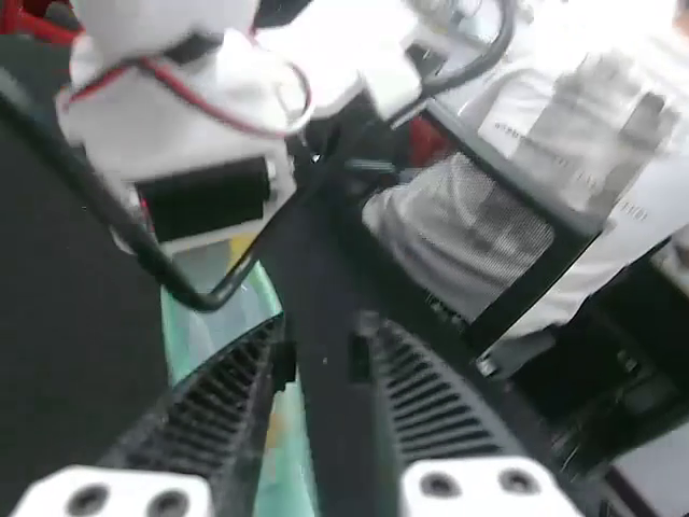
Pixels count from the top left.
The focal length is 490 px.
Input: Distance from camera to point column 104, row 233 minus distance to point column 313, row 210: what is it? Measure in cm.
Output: -16.9 cm
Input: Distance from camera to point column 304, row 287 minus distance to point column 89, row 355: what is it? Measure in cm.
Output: 14.5 cm
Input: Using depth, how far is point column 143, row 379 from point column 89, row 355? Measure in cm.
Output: 3.8 cm
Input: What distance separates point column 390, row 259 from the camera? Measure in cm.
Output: 57.2 cm
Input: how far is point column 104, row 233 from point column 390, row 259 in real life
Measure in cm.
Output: 30.5 cm
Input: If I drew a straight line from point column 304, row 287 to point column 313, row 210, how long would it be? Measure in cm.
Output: 12.8 cm
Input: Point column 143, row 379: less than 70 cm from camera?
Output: yes
